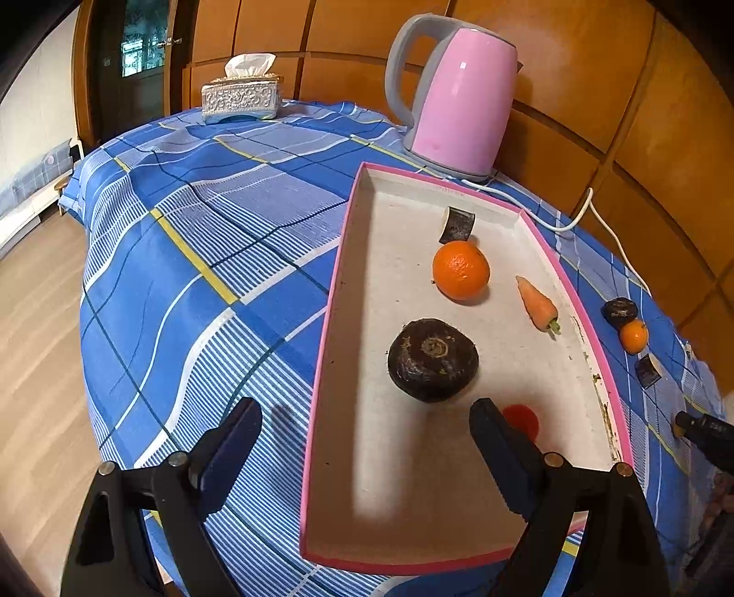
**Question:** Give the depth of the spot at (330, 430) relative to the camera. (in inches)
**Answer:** 4.7 inches

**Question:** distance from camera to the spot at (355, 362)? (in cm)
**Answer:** 14.4 centimeters

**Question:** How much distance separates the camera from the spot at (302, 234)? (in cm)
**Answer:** 20.4 centimeters

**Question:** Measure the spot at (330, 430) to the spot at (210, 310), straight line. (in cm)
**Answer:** 9.9 centimeters

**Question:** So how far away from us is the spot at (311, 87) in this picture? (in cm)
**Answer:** 56.3 centimeters

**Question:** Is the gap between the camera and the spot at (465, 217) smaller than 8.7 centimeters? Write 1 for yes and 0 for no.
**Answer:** 0

